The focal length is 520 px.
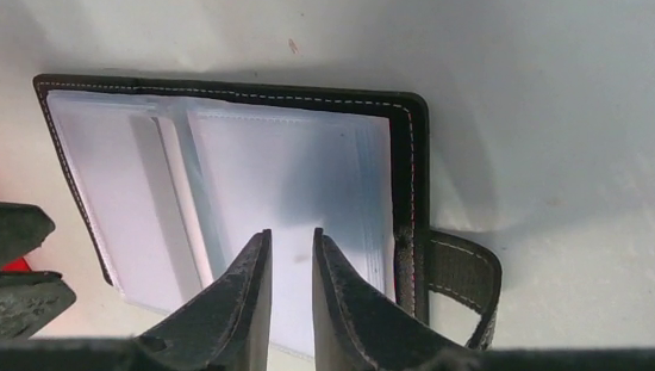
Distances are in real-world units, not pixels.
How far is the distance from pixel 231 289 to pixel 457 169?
70 millimetres

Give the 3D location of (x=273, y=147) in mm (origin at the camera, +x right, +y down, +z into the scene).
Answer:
(-17, -12, 156)

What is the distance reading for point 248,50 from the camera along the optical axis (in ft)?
0.491

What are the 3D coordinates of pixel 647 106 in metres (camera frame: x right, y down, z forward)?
(0.067, -0.016, 0.111)

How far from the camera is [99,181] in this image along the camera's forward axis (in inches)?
8.01

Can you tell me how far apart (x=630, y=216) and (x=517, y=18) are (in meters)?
0.053

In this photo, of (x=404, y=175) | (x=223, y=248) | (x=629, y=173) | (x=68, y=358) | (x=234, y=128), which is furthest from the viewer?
(x=223, y=248)

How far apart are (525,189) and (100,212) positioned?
0.550 feet

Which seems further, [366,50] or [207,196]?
[207,196]

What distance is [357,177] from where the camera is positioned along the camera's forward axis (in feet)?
0.482

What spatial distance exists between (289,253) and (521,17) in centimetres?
10.0

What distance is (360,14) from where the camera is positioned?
0.424 feet

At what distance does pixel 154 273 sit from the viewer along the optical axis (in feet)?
0.703

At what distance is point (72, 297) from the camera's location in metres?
0.155

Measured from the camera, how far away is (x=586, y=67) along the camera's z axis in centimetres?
11.3

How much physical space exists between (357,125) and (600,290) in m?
0.076

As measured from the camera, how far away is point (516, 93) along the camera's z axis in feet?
0.399

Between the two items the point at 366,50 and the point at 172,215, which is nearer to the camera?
the point at 366,50

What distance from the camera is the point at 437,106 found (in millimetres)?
132

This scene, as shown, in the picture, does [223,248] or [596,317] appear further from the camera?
[223,248]

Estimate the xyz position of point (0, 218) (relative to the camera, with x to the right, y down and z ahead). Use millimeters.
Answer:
(-112, 11, 167)

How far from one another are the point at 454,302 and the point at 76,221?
0.599 feet

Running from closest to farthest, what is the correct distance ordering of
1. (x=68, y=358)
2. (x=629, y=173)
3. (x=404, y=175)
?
(x=68, y=358), (x=629, y=173), (x=404, y=175)
